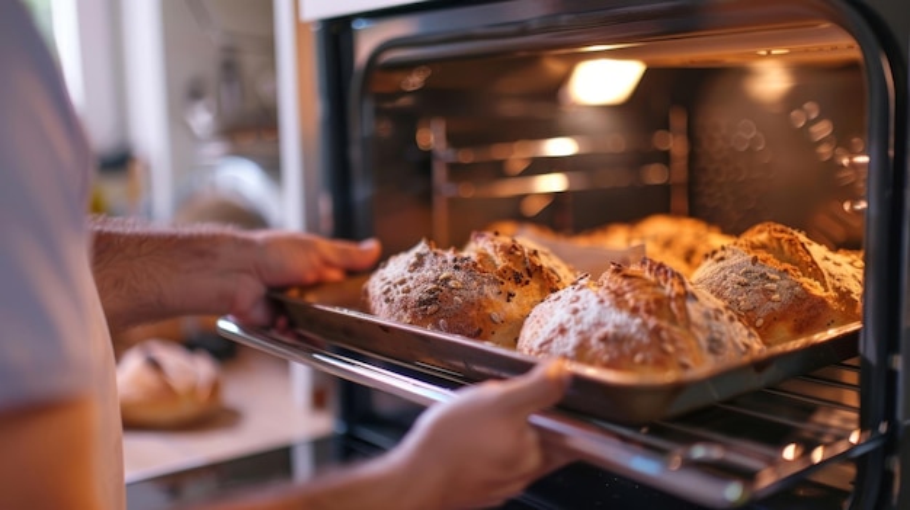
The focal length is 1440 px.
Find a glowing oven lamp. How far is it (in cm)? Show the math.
Pixel: (604, 82)
Edges: (563, 90), (643, 71)
Apparent size = √((643 - 563)² + (90 - 71)²) = 82 px
Physical size ≈ 8.7 cm
Distance from the camera = focal length · physical size / apparent size = 1440 · 8.7 / 82 = 152.8 cm
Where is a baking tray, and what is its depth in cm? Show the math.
Pixel: (585, 385)
Edges: (292, 324), (855, 355)
Apparent size = √((855 - 292)² + (355 - 324)²) = 564 px
Physical size ≈ 41.6 cm
Distance from the camera = focal length · physical size / apparent size = 1440 · 41.6 / 564 = 106.2 cm
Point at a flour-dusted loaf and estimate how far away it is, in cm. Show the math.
Pixel: (637, 323)
Edges: (526, 320), (756, 334)
Apparent size = √((756 - 526)² + (334 - 320)²) = 230 px
Physical size ≈ 16.7 cm
Distance from the camera = focal length · physical size / apparent size = 1440 · 16.7 / 230 = 104.6 cm
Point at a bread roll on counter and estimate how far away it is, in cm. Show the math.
Pixel: (166, 385)
Edges: (117, 382), (220, 388)
Apparent size = √((220 - 117)² + (388 - 382)²) = 103 px
Physical size ≈ 13.4 cm
Distance from the camera = focal length · physical size / apparent size = 1440 · 13.4 / 103 = 187.3 cm
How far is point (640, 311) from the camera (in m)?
1.037
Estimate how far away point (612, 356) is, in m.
1.026
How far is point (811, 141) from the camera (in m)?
1.464
